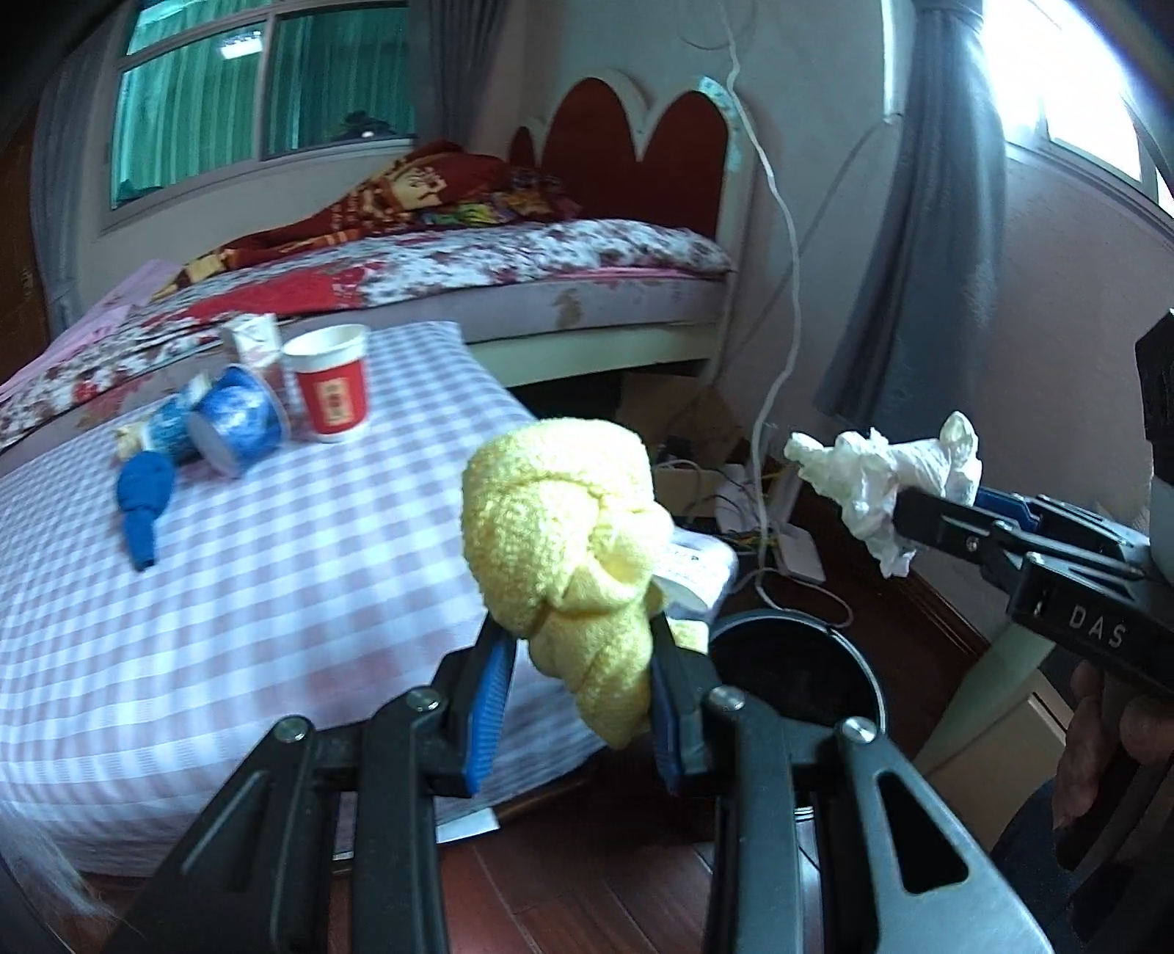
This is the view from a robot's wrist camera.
### To reach the crumpled yellow cloth at pixel <566, 544>, which way would the red paper cup at pixel <331, 390> need to slide across the image, right or left?
right

### Using the crumpled yellow cloth at pixel <566, 544> as the baseline, is the round black trash bin at pixel <793, 676> closer to the camera or farther from it?
farther

### To get to the round black trash bin at pixel <793, 676> in this view, which way must the red paper cup at pixel <331, 390> slide, left or right?
right

### Left or right: which way does the small carton at pixel <254, 346> travel to reach the crumpled yellow cloth at pixel <566, 544> in this shot?
right

### i need to know: does the red paper cup at pixel <331, 390> go farther from the camera or closer to the camera when it's moved to the round black trash bin at pixel <793, 676>?
farther

